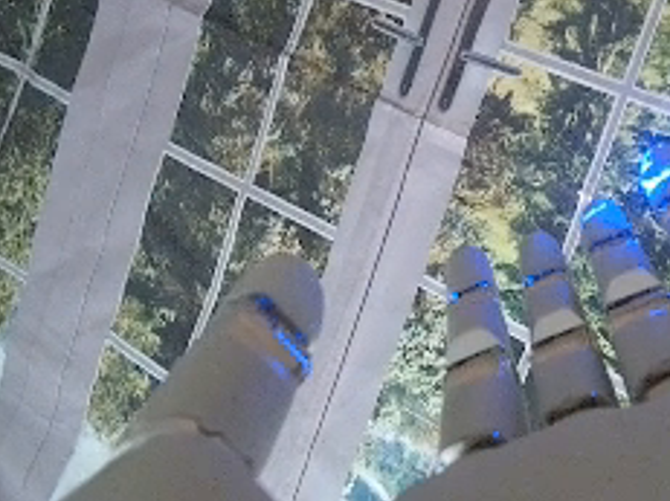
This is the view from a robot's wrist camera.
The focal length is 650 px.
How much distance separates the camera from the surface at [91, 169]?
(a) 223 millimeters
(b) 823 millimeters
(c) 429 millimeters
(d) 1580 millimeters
b
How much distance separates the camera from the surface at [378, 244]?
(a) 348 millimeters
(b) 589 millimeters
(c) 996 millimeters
b
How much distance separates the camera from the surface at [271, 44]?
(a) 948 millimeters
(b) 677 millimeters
b
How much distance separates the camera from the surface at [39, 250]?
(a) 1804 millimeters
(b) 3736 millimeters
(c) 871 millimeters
c
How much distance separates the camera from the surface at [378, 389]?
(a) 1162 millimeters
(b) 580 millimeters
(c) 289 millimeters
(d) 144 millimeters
b
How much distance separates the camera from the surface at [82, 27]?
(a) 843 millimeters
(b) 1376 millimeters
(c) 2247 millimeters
a
